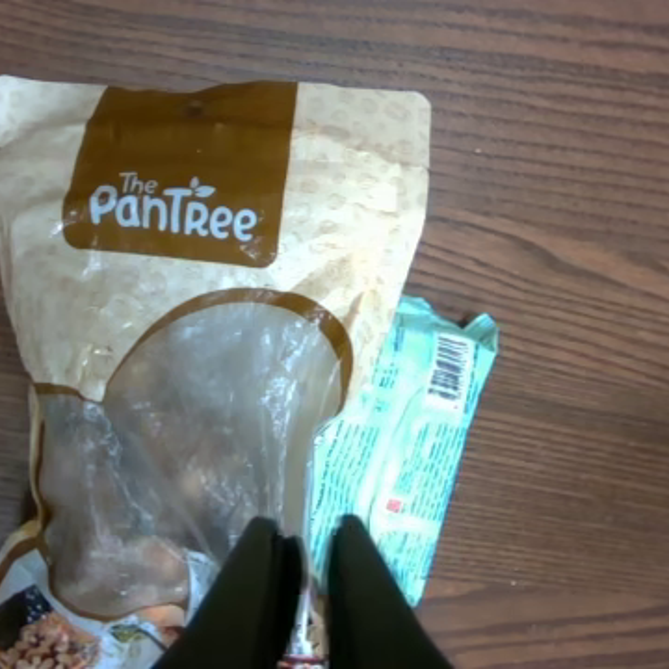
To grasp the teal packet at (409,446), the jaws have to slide right.
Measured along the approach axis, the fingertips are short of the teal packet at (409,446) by 12.2 centimeters.
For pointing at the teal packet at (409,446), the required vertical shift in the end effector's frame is down.
